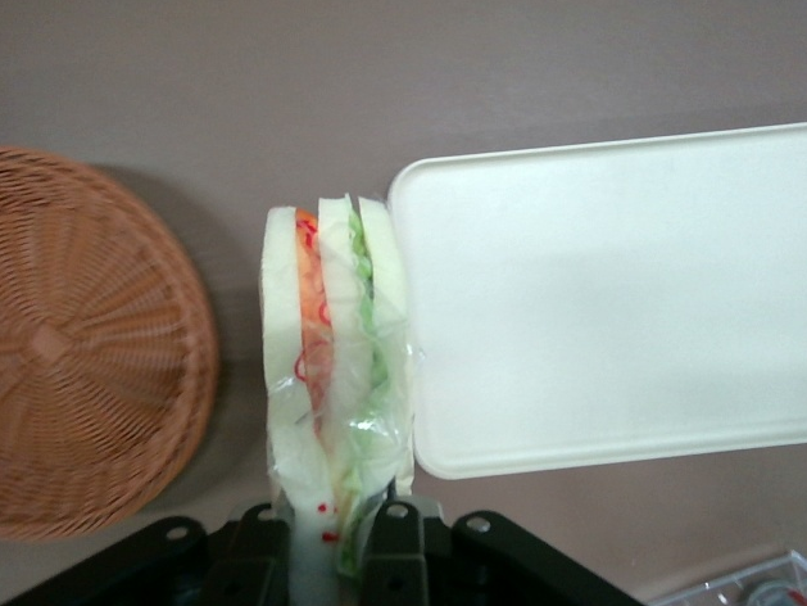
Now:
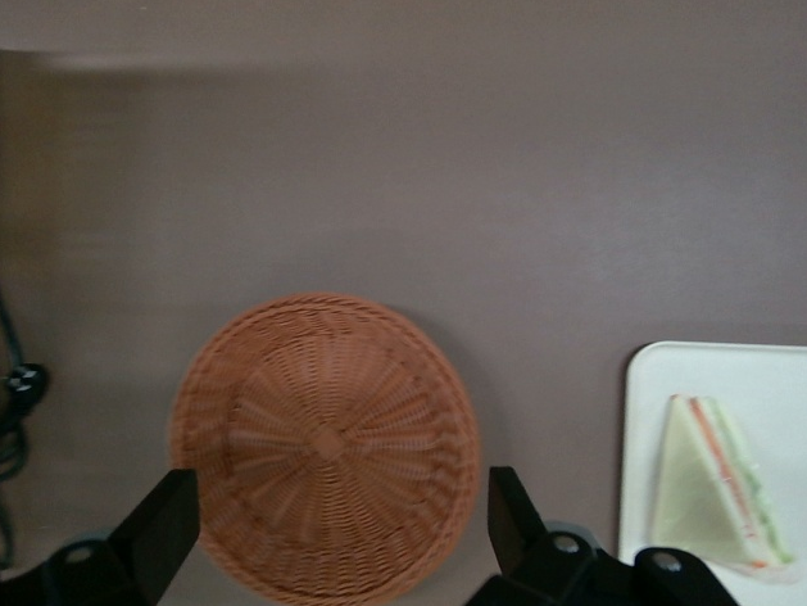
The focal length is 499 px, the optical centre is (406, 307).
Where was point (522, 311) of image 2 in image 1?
[260, 148]
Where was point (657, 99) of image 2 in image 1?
out of view
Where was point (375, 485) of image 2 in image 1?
[118, 383]
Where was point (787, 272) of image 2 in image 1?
[557, 60]
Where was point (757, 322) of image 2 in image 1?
[531, 125]
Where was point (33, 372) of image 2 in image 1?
out of view
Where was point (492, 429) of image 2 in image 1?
[249, 297]
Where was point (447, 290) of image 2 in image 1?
[164, 134]
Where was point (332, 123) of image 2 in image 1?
out of view
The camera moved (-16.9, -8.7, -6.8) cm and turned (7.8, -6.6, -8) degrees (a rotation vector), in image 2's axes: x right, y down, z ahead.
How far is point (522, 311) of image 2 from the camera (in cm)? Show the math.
In image 1: (260, 148)
Lens distortion: small
Without the rotation = (260, 148) rotated by (-7.8, 6.6, 8) degrees = (342, 209)
Parallax in x = 342 − 522 = -180 px
Pixels from centre = 342 − 406 = -64 px
Depth = (focal length × move right − pixels from centre × move ahead) ÷ parallax = (499 × (-16.9) − (-64) × (-6.8)) ÷ (-180) = (-8433.1 − 435.2) ÷ (-180) = -8868.3 ÷ (-180) = 49.3 cm
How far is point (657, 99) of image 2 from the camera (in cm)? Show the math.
In image 1: out of view, so can't triangulate
Depth ≈ 47.3 cm
